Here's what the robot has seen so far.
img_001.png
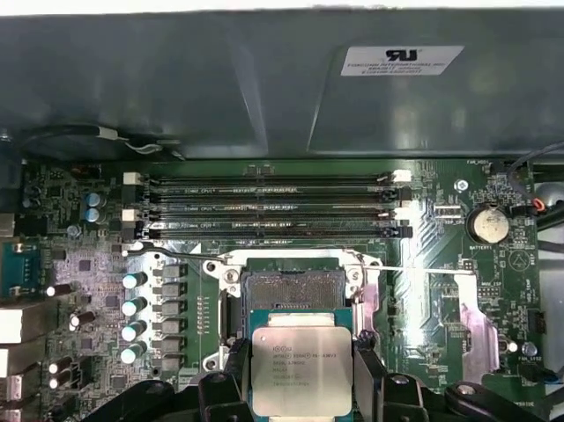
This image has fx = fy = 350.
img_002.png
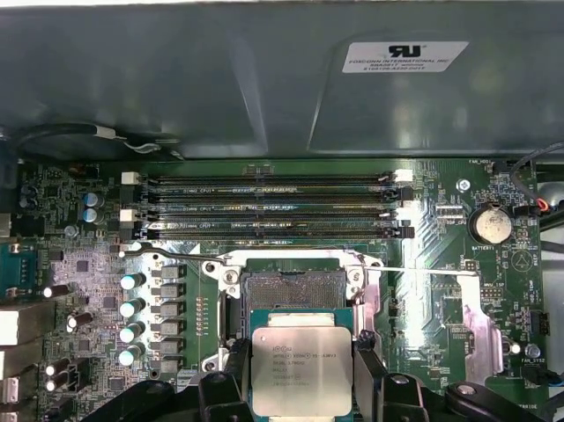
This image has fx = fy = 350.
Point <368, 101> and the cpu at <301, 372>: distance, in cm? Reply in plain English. My estimate is 11.4 cm.
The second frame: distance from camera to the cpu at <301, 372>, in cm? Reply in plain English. It's about 14.9 cm away.
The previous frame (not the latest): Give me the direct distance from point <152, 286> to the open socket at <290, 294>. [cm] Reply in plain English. Looks like 8.1 cm.
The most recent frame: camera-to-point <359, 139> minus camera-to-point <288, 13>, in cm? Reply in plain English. It's 10.1 cm farther away.
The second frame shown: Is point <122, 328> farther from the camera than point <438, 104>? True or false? True.
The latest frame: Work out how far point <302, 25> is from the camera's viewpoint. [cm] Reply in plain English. Its depth is about 7.9 cm.
